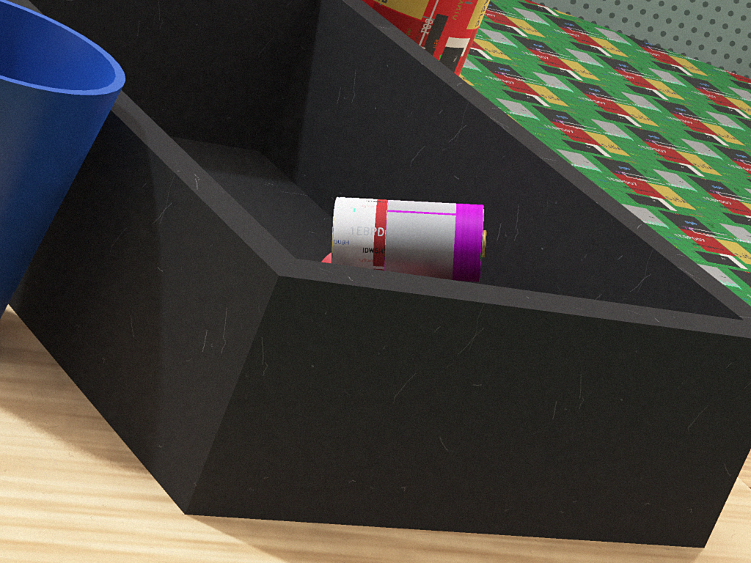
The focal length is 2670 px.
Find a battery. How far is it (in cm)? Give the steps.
Position in the image: (410, 237)
Endpoints: (332, 235), (486, 243)
Size in pixels = √((486 − 332)² + (243 − 235)²) = 154 px
Actual size ≈ 5.1 cm
Distance from the camera = focal length × actual size ÷ size in pixels = 2670 × 5.1 ÷ 154 = 88.4 cm
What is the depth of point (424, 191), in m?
0.971
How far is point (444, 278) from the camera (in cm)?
89.5
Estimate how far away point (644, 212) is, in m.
3.560
